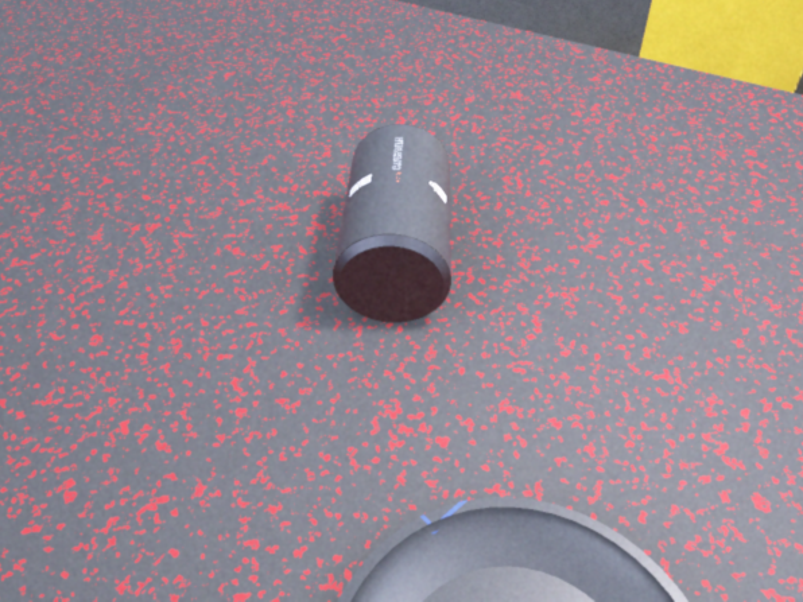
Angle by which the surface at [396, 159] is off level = 0°
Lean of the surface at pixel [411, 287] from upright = 0°
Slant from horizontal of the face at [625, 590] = 28°
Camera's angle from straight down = 46°
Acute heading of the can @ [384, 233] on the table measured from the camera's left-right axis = 87°
